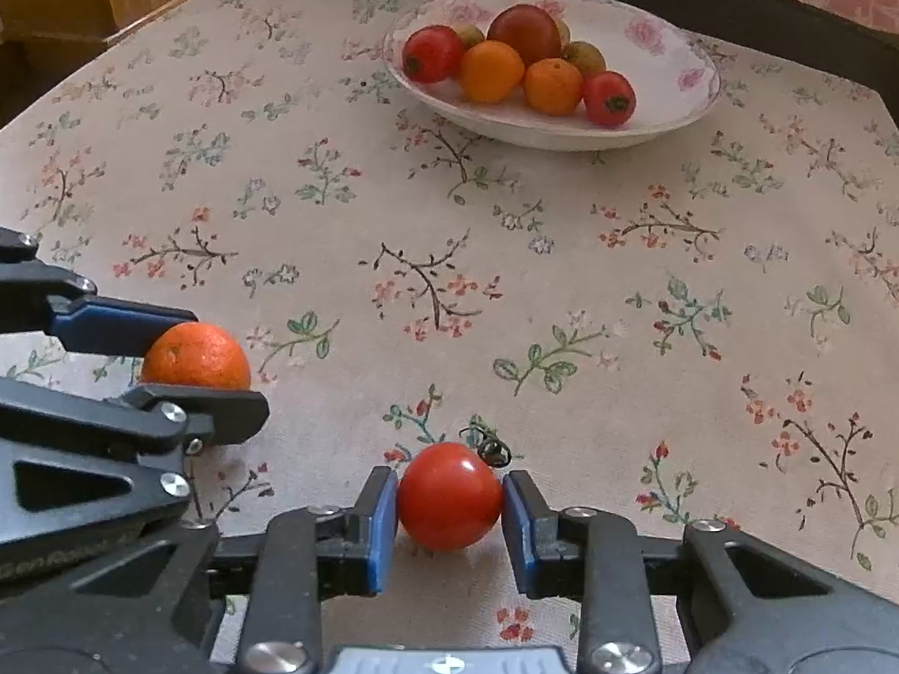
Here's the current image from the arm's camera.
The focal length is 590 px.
Prompt: Suppose a fan blew on the orange at pixel [193, 352] from the side that faces away from the centre of the picture. Which way would it get pushed, right or left?
Response: Right

Prompt: Viewed from the camera, which direction does the small red tomato at pixel [447, 495] move if it trades places with the orange at pixel [193, 352]: right or left?
Response: Left

Prompt: If this photo were printed across a two-page spread, which page would the plate at pixel [676, 80] be on, right or left?
Response: Right

